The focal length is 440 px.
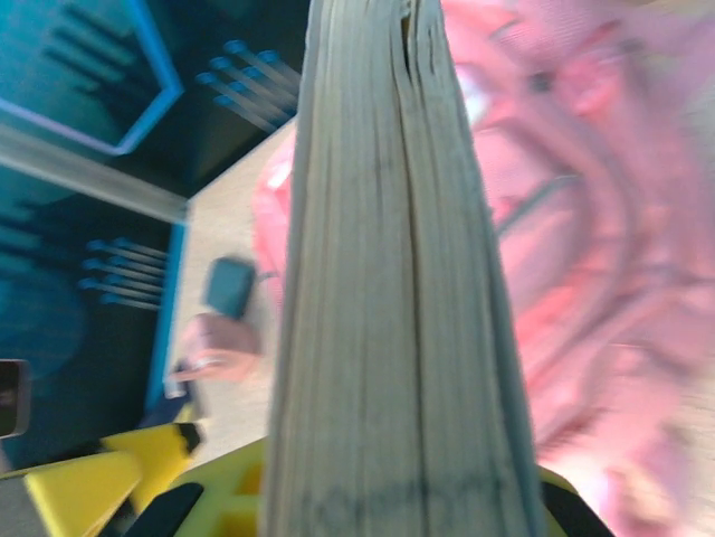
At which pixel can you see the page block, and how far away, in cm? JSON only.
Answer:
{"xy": [385, 291], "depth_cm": 6.7}

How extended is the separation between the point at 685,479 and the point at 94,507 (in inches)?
11.69

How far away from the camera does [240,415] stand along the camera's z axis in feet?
1.803

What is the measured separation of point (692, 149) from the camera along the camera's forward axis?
0.282m

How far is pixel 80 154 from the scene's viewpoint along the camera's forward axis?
0.777 m

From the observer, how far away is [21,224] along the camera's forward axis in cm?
71.3

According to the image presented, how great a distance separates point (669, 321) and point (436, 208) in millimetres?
242

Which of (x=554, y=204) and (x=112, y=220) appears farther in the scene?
(x=112, y=220)

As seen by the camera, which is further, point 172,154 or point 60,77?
point 172,154

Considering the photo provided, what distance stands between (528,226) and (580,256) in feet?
0.125

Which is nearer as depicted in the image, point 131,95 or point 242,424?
point 242,424

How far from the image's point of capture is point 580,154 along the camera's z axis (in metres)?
0.280

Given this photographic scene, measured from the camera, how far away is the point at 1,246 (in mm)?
685

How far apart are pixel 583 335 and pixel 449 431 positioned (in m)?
0.222

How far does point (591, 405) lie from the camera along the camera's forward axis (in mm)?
239

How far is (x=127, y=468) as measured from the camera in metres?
0.191

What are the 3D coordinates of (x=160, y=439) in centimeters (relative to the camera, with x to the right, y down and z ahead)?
(-12.9, 10.8, 28.2)

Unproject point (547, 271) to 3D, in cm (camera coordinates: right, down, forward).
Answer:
(11.5, -0.1, 26.6)
